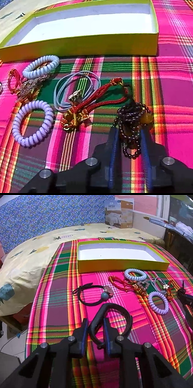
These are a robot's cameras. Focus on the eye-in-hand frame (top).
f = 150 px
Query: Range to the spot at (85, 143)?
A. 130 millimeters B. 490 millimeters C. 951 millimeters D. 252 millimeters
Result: A.
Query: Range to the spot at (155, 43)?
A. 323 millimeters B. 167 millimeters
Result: B.
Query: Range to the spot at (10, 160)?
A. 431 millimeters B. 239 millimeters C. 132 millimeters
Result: C.
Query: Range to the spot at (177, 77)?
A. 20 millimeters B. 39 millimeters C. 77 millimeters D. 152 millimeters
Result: D.
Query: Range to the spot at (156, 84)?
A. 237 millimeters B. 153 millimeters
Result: B.
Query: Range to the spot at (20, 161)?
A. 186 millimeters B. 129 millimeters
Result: B.
